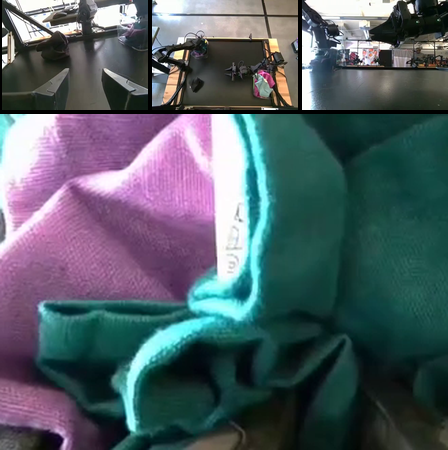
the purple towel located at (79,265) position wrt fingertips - left: 5 cm, then up: 3 cm, then back: 0 cm
